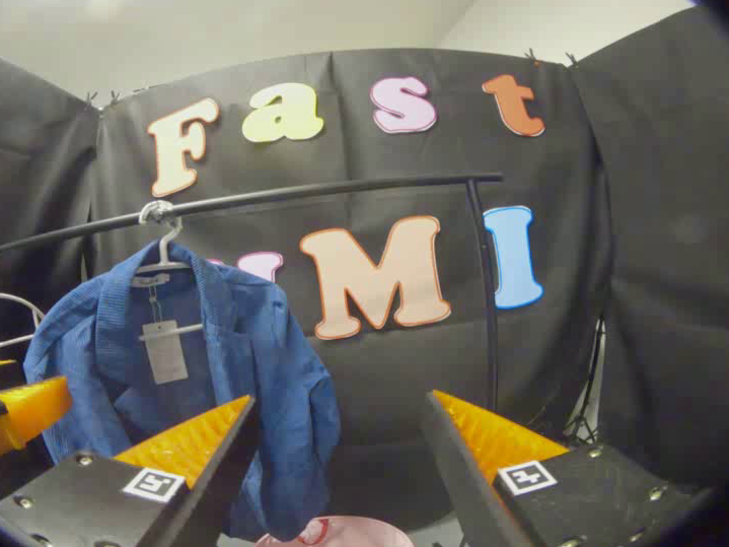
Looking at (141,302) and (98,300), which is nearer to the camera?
(98,300)

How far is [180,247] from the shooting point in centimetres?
37.6

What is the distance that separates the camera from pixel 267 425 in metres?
0.45

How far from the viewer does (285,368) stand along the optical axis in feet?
1.58

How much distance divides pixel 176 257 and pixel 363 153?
0.62 meters

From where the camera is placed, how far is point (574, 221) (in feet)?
2.62

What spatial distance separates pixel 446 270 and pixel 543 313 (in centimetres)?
31.8

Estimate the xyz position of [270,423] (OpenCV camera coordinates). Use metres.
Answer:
(-0.145, 0.273, 0.448)

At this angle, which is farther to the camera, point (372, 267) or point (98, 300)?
point (372, 267)

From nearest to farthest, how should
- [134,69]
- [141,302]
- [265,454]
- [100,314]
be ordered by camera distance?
[100,314]
[141,302]
[265,454]
[134,69]

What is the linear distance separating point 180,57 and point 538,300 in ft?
4.94

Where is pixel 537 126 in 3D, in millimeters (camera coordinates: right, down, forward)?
(562, -518, 815)

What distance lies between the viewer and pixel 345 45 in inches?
33.65

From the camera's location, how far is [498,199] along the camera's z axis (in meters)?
0.81

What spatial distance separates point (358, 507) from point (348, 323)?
0.71 meters

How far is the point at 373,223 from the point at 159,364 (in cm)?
62.0

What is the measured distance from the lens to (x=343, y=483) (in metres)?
0.77

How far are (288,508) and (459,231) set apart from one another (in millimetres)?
811

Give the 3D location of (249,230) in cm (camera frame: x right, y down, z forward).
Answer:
(-31.0, -13.1, 83.2)

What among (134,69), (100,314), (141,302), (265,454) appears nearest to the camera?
(100,314)

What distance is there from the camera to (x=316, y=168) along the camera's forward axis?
32.30 inches

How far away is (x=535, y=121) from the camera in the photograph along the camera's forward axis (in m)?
0.81
